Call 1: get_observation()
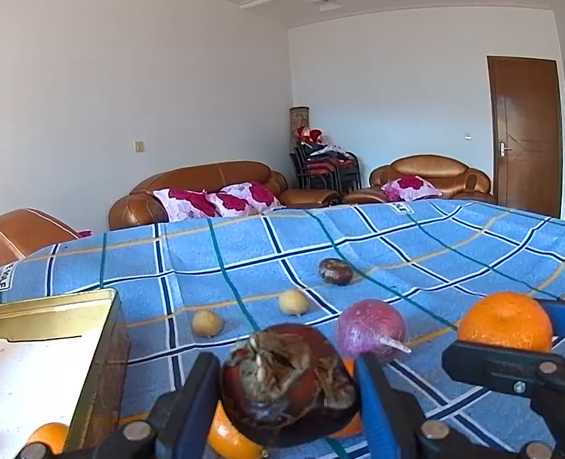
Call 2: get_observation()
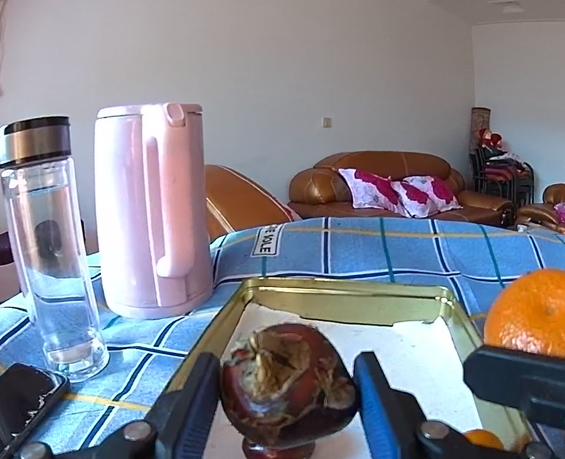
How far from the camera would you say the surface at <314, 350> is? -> 0.108 m.
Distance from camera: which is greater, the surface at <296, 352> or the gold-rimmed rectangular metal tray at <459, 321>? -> The gold-rimmed rectangular metal tray at <459, 321>.
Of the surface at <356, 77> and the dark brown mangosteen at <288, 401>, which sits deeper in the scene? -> The surface at <356, 77>.
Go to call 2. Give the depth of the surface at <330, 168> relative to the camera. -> 2.853 m.
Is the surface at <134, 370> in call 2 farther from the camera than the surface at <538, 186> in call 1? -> No.
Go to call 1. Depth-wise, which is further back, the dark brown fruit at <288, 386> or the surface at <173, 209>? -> The surface at <173, 209>.
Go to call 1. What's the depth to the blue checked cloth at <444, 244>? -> 0.494 m.
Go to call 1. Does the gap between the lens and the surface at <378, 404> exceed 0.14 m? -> No.
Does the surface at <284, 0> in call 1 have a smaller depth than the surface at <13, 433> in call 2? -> No.
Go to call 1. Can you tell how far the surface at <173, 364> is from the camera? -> 0.267 m.
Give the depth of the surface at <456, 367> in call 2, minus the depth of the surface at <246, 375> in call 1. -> 0.154 m.
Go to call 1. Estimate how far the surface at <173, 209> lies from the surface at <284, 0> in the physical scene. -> 2.889 m.
